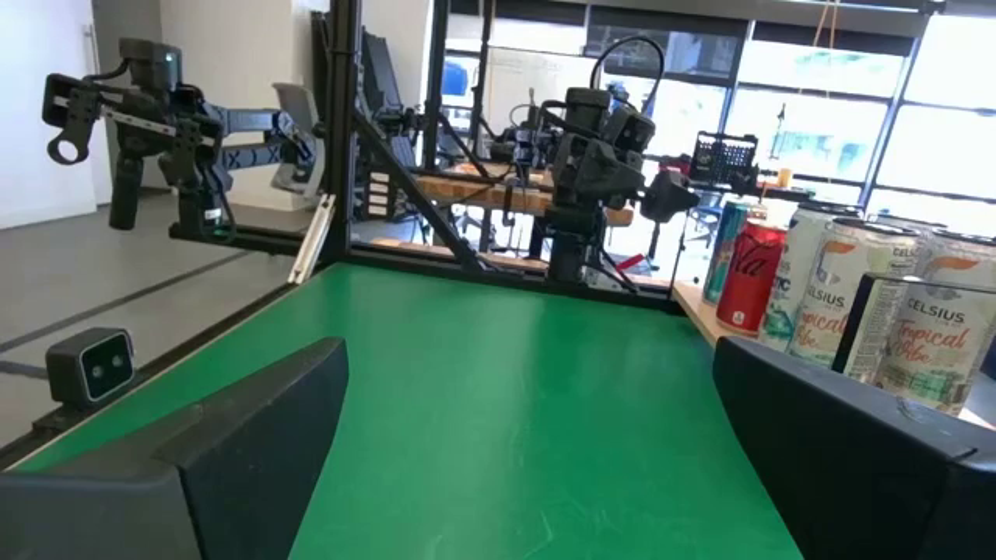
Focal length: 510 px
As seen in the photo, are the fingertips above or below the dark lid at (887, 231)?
below

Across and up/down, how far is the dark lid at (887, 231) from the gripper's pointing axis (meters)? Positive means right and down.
(0.318, 0.053)

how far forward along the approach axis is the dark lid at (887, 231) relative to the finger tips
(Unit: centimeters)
31.4

